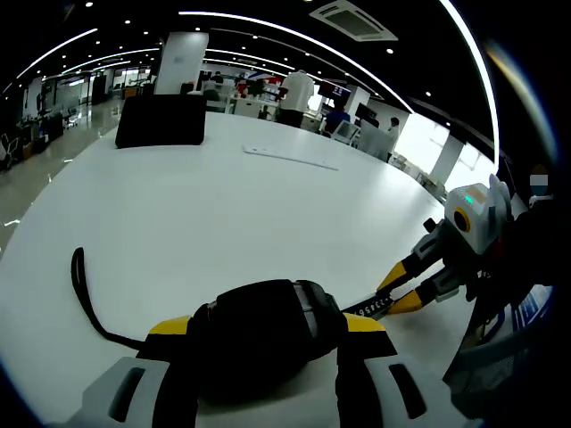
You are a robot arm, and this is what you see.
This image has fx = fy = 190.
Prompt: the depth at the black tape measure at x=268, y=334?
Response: 6.3 centimeters

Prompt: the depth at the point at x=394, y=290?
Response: 22.0 centimeters

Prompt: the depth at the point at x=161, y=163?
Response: 29.8 centimeters

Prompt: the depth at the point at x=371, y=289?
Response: 21.2 centimeters

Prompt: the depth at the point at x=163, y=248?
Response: 17.4 centimeters

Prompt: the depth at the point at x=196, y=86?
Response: 372.9 centimeters

